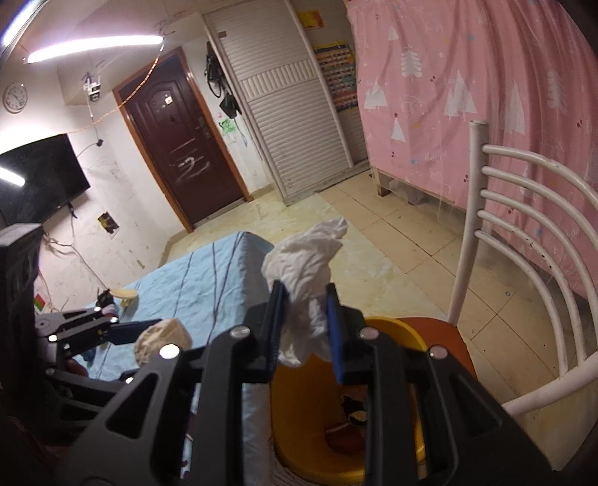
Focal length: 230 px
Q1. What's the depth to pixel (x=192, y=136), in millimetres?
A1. 2166

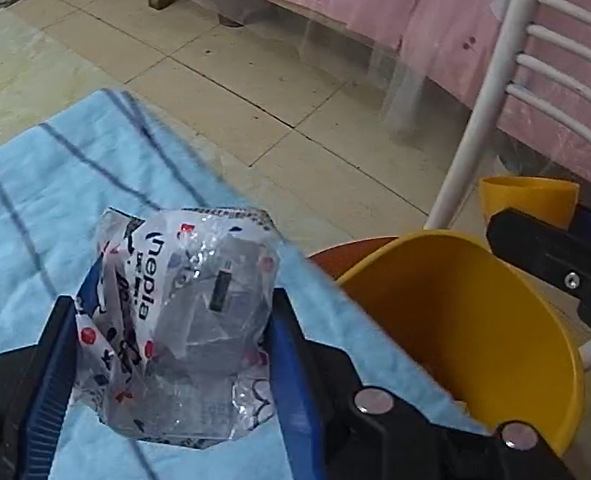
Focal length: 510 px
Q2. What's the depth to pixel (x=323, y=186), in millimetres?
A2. 1276

